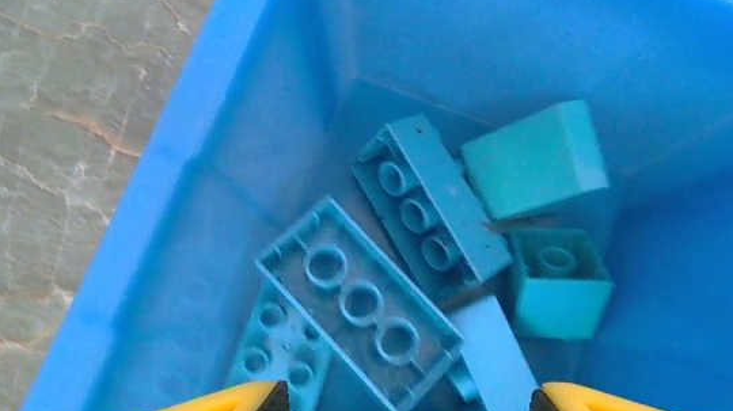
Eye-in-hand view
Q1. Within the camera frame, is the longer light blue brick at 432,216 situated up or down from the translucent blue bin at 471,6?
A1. Down.

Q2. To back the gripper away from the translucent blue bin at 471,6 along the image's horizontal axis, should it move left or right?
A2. Left.

